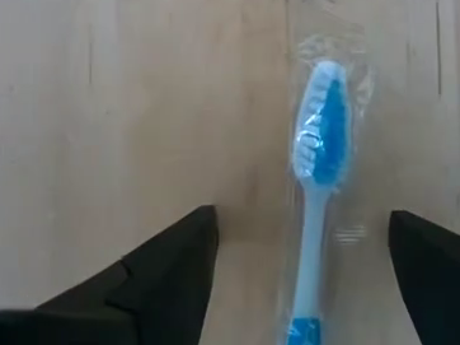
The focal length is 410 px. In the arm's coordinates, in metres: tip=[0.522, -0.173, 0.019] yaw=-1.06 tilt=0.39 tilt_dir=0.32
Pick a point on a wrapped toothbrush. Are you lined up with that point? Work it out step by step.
Wrapped toothbrush: at (320, 138)
Where the gripper would land: (303, 225)
Offset right in the image ≈ 0.004 m
Offset up in the image ≈ 0.023 m
Image right, in the arm's axes = (cos(yaw), sin(yaw)) = (cos(-1.06), sin(-1.06)) = (0.489, -0.872)
Image up, in the arm's axes = (-sin(yaw), cos(yaw)) = (0.872, 0.489)
Move = offset right · image right + offset up · image up = 0.004 · (0.489, -0.872) + 0.023 · (0.872, 0.489) = (0.022, 0.008) m
Target = tip + move = (0.522, -0.173) + (0.022, 0.008) = (0.544, -0.165) m
Length of the move = √(0.022² + 0.008²) = 0.023 m
Lined up (within 0.02 m)? 0.023 ≥ 0.02, so no
